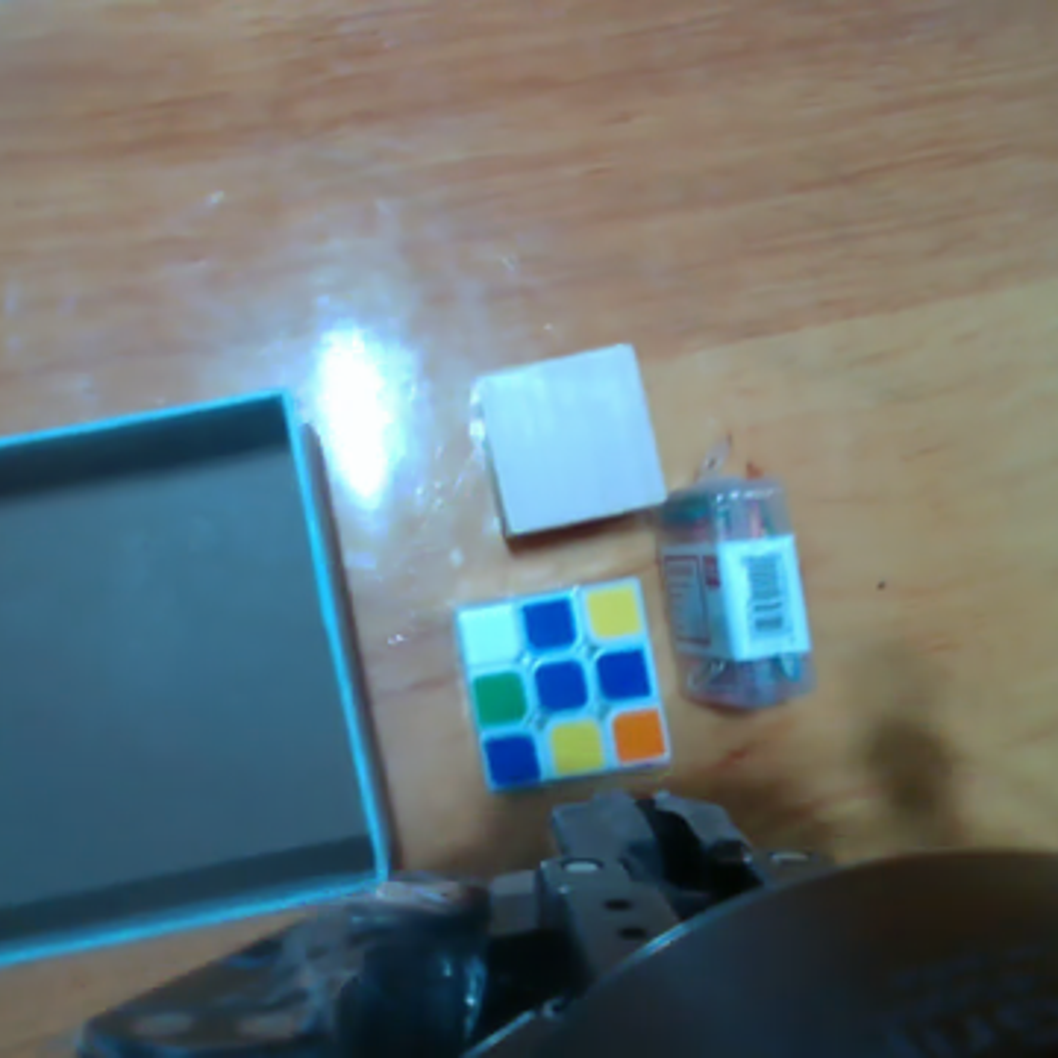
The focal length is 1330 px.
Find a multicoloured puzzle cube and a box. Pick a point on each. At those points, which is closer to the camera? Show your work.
Multicoloured puzzle cube: pixel (553, 648), depth ≈ 38.9 cm
Box: pixel (72, 583), depth ≈ 44.4 cm
Compare the depths: 38.9 < 44.4
Closer: multicoloured puzzle cube
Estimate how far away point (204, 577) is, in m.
0.444
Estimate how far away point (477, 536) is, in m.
0.446
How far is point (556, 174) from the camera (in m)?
0.449
